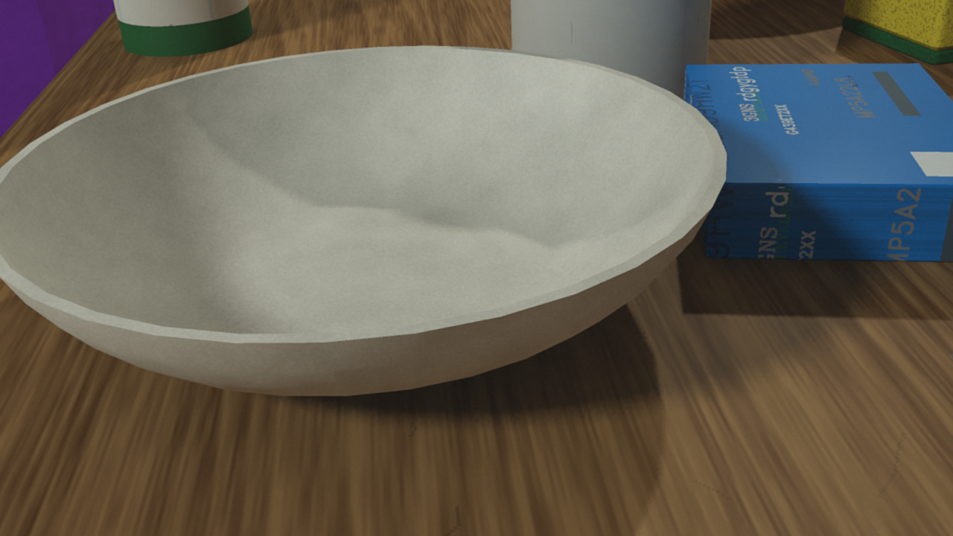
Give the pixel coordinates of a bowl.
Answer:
[356,215]

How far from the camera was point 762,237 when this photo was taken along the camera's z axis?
10.92 inches

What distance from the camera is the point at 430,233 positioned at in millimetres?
296

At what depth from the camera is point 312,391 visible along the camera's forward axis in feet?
0.65

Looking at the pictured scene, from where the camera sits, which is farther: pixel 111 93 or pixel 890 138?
pixel 111 93

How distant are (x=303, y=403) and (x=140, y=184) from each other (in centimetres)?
10.3

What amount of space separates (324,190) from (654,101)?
107mm

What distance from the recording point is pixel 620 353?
0.798 feet

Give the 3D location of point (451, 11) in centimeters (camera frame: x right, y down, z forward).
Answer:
(-1.3, -13.8, 53.9)

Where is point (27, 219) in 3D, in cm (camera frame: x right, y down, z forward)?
(-11.3, -1.2, 25.1)

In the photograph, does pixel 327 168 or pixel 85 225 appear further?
pixel 327 168

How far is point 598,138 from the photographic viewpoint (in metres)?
0.30

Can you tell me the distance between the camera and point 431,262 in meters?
0.28

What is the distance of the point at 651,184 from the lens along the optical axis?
0.27 meters

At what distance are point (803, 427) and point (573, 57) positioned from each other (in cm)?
20.4

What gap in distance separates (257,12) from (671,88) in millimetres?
269

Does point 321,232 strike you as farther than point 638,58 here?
No

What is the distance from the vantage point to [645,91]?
291 millimetres
